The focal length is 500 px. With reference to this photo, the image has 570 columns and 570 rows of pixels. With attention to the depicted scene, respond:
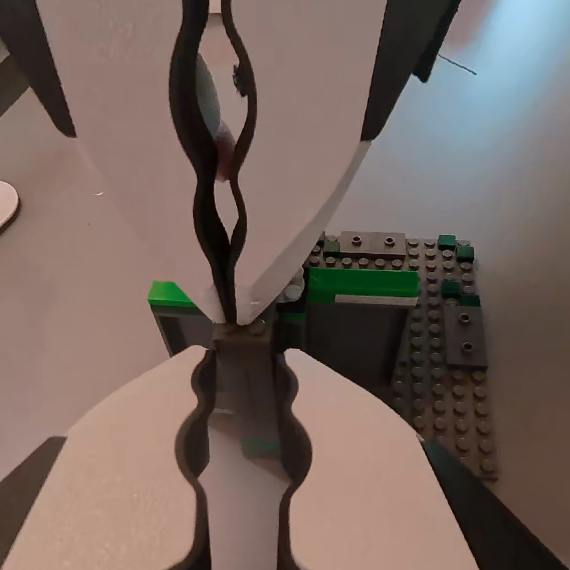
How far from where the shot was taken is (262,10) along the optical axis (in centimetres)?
9.7

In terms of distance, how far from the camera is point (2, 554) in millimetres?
61

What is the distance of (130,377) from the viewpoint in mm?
221

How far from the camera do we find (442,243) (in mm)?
265

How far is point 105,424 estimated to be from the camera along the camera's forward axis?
91mm

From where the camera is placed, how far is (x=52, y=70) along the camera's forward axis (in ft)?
0.333

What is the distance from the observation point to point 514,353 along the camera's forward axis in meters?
0.224
